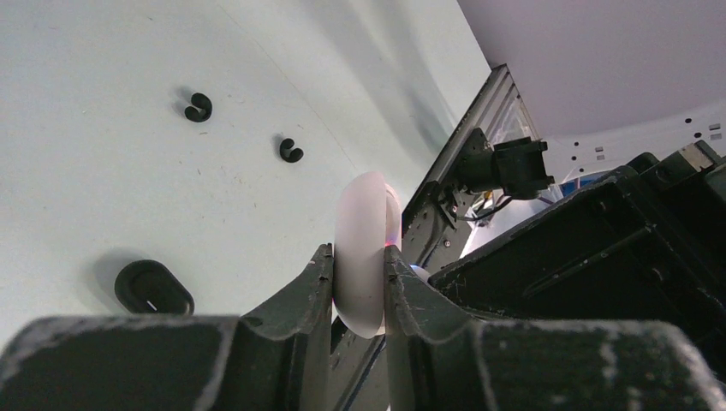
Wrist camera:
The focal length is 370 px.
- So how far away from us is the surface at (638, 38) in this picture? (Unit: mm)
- 627mm
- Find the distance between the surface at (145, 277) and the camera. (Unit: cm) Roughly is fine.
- 29cm
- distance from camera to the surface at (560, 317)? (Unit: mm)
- 133mm
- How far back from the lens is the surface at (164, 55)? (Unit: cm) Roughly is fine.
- 33cm
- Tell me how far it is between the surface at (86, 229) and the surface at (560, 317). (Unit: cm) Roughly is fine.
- 32cm
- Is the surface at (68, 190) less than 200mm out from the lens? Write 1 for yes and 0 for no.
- 0
